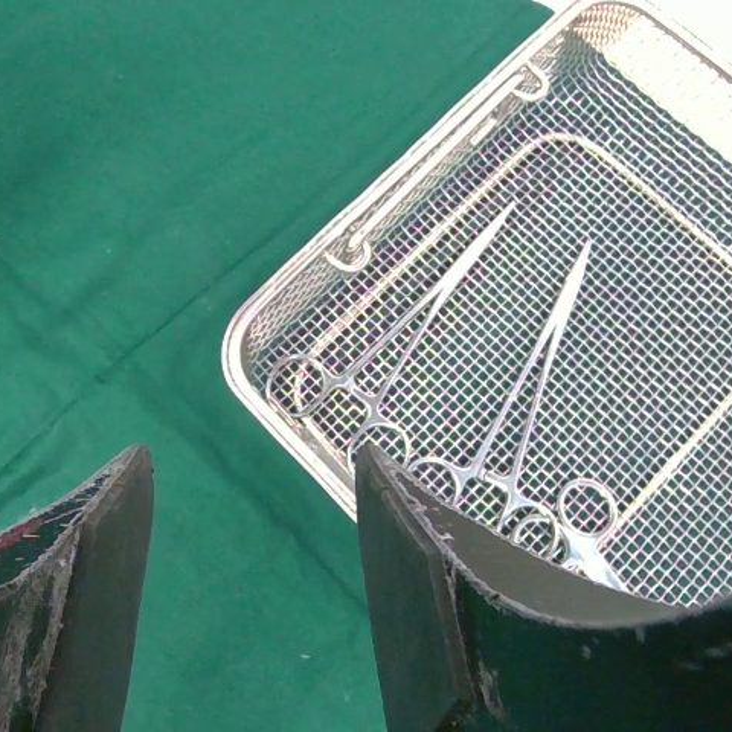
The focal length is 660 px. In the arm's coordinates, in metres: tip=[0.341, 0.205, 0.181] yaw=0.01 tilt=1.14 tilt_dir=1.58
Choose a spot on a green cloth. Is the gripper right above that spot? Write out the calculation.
Green cloth: at (63, 166)
Going straight down, the gripper lands at: (257, 507)
Gap right in the picture ≈ -0.101 m
Gap up in the picture ≈ 0.173 m
Picture right, in the arm's axes = (cos(yaw), sin(yaw)) = (cos(0.01), sin(0.01)) = (1.000, 0.010)
Picture up, in the arm's axes = (-sin(yaw), cos(yaw)) = (-0.010, 1.000)
Move = gap right · picture right + gap up · picture up = -0.101 · (1.000, 0.010) + 0.173 · (-0.010, 1.000) = (-0.103, 0.172) m
Goal = tip + move = (0.341, 0.205) + (-0.103, 0.172) = (0.238, 0.377) m
Length of the move = √((-0.103)² + 0.172²) = 0.200 m
Lined up (within 0.02 m)? 0.200 ≥ 0.02, so no
